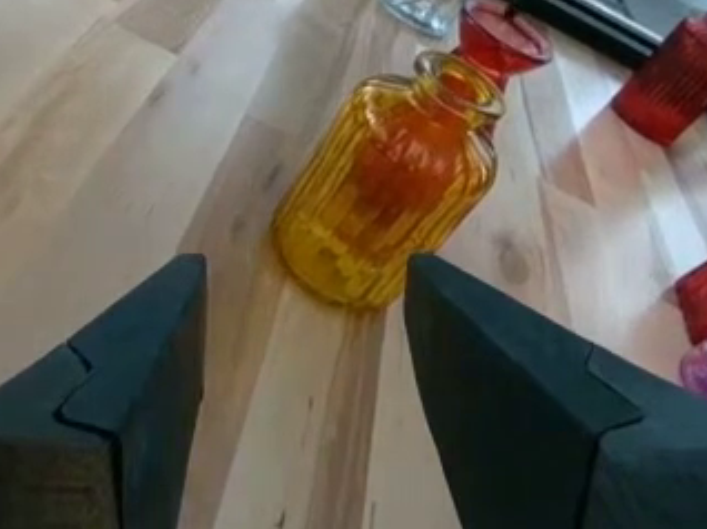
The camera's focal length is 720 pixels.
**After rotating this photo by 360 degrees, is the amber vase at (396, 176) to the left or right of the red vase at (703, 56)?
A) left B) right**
A) left

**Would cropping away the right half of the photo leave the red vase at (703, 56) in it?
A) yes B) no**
B) no

